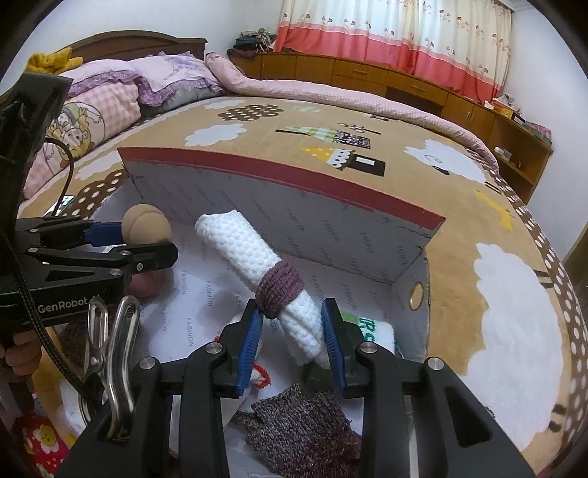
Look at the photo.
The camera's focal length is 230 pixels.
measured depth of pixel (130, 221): 13.4 cm
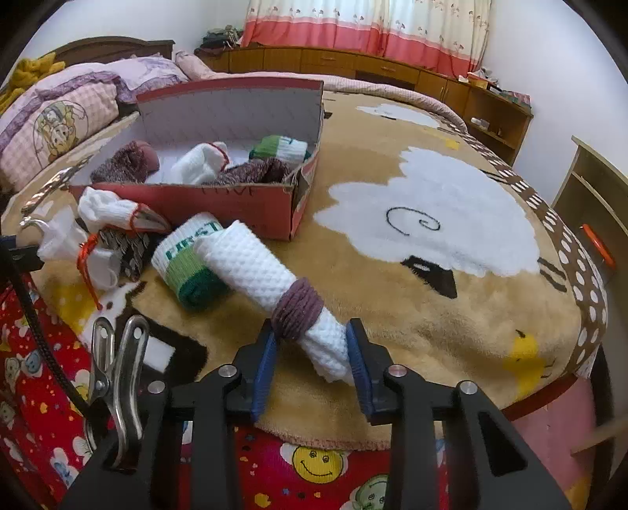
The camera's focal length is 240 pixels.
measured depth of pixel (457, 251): 18.9 cm
